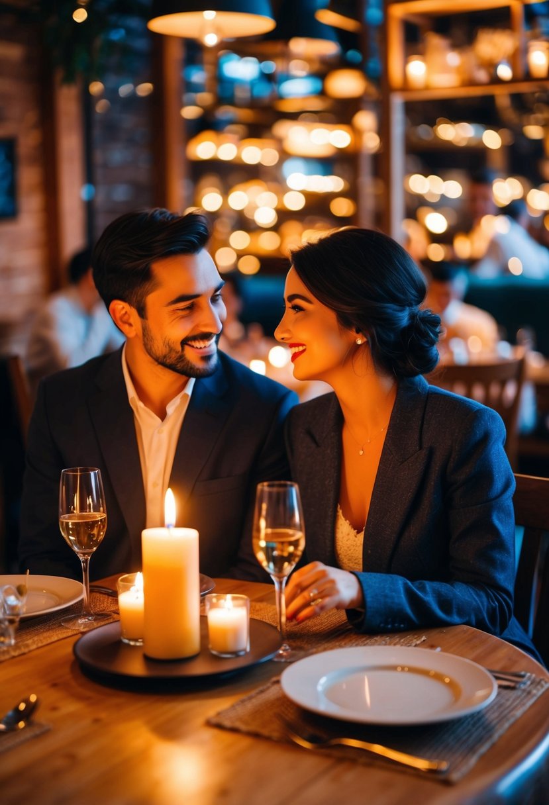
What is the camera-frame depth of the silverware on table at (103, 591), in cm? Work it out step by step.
Opposite edges: (90, 587), (117, 594)
Physical size parallel to the image plane ≈ 5.1 cm
Size in pixels = √((117 − 90)² + (594 − 587)²) = 28 px
Focal length ≈ 980 px
Distance from the camera = focal length × physical size ÷ size in pixels = 980 × 5.1 ÷ 28 = 178.5 cm
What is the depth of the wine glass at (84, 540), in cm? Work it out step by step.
Opposite edges: (83, 467), (83, 628)
Physical size parallel to the image plane ≈ 25.9 cm
Size in pixels = 628 − 467 = 161 px
Distance from the camera = focal length × physical size ÷ size in pixels = 980 × 25.9 ÷ 161 = 157.7 cm
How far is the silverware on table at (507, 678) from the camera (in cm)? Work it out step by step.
Opposite edges: (489, 672), (531, 674)
Physical size parallel to the image plane ≈ 5.8 cm
Size in pixels = √((531 − 489)² + (674 − 672)²) = 42 px
Distance from the camera = focal length × physical size ÷ size in pixels = 980 × 5.8 ÷ 42 = 135.3 cm
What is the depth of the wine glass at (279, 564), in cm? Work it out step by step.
Opposite edges: (278, 481), (278, 661)
Physical size parallel to the image plane ≈ 25.4 cm
Size in pixels = 661 − 481 = 180 px
Distance from the camera = focal length × physical size ÷ size in pixels = 980 × 25.4 ÷ 180 = 138.3 cm
